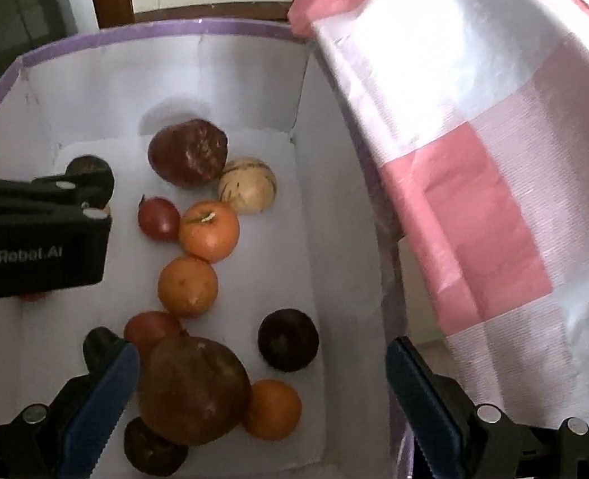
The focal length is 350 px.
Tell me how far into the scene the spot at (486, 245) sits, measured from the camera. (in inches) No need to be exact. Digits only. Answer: 4
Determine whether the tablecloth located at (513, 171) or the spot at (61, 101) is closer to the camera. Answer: tablecloth located at (513, 171)
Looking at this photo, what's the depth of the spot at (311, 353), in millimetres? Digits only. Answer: 220
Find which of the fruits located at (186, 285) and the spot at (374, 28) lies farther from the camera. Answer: fruits located at (186, 285)
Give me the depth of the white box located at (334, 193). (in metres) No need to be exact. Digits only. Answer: 0.23
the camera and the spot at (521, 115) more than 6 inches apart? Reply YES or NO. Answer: NO.
